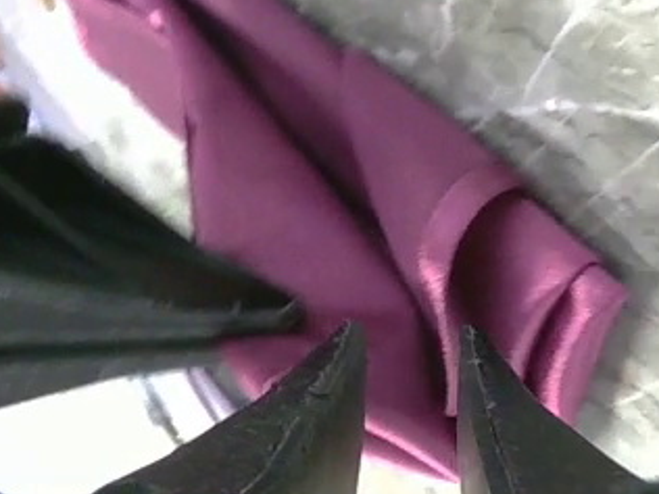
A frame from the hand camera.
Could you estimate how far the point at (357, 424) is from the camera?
~151 millimeters.
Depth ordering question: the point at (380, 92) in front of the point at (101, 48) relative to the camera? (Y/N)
Y.
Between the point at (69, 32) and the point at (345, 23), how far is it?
~323 millimeters.
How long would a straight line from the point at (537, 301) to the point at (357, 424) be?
~43 millimeters.
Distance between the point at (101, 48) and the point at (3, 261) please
~168 millimeters.
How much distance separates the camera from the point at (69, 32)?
~483 millimeters.
